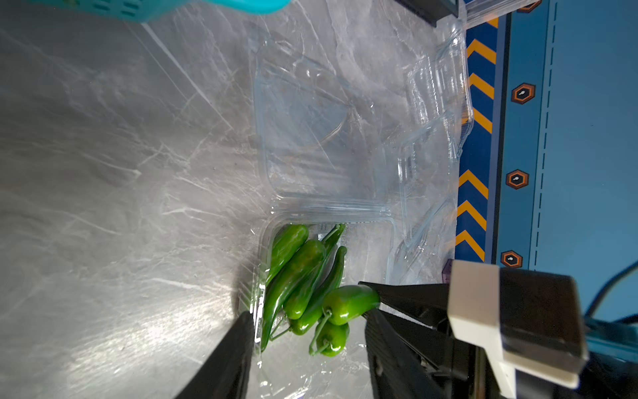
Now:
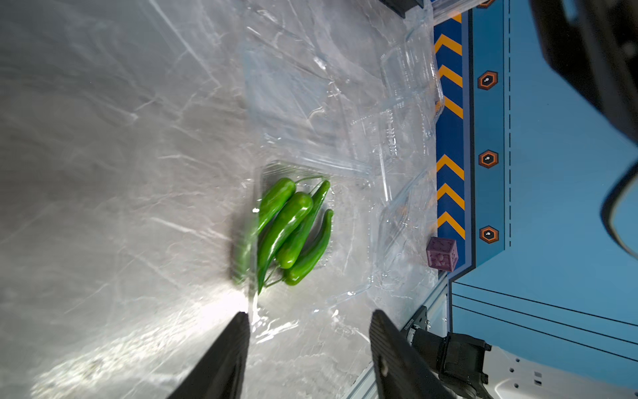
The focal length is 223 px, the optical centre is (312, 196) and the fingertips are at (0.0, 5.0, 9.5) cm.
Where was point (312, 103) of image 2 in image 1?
[330, 133]
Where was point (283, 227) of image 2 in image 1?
[293, 276]
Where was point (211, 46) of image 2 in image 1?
[223, 84]
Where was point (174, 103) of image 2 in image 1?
[180, 153]
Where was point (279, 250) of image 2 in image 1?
[287, 300]
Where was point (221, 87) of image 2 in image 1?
[232, 128]
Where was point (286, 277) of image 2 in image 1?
[294, 327]
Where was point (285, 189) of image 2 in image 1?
[296, 237]
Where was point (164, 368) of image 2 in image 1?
out of view
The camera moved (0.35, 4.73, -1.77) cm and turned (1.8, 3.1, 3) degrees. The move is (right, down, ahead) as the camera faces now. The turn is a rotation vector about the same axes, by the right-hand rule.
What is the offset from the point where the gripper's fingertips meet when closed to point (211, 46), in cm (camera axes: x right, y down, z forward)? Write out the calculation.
In image 1: (223, 84)
Lens distortion: small
Without the rotation = (223, 84) rotated by (-1.8, -3.1, -3) degrees = (204, 95)
Shift in y = 95 - 46 = 49 px
Pixels from centre = 95 - 196 = -101 px
Depth = (focal length * move down - pixels from centre * move ahead) / shift = (223 * 4.73 - (-101) * (-1.77)) / 49 = (1054.79 - 178.77) / 49 = 876.02 / 49 = 17.9 cm
Right of the camera ≈ -8.0 cm
Down from the camera ≈ -11.3 cm
Offset = (right, down, depth) - fingertips = (-8.0, -11.3, 17.9) - (0.0, 5.0, 9.5) = (-8.0, -16.3, 8.4) cm
Between the fingers? no
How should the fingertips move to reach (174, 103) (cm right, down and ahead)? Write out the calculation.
In image 1: (180, 153)
Lens distortion: small
Without the rotation = (180, 153) rotated by (-1.8, -3.1, -3) degrees = (162, 166)
Shift in y = 166 - 103 = 63 px
Pixels from centre = 166 - 196 = -30 px
Depth = (focal length * move down - pixels from centre * move ahead) / shift = (223 * 4.73 - (-30) * (-1.77)) / 63 = (1054.79 - 53.1) / 63 = 1001.69 / 63 = 15.9 cm
Right of the camera ≈ -9.9 cm
Down from the camera ≈ -6.1 cm
Offset = (right, down, depth) - fingertips = (-9.9, -6.1, 15.9) - (0.0, 5.0, 9.5) = (-9.9, -11.1, 6.4) cm
Between the fingers? no
